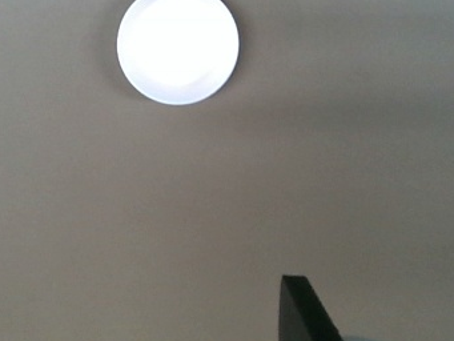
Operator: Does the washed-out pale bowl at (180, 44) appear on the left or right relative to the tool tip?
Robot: Right
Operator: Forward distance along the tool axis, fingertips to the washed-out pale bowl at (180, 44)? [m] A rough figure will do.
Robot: 0.39 metres
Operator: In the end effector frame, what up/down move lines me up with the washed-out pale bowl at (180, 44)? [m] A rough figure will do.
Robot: Up 0.10 metres
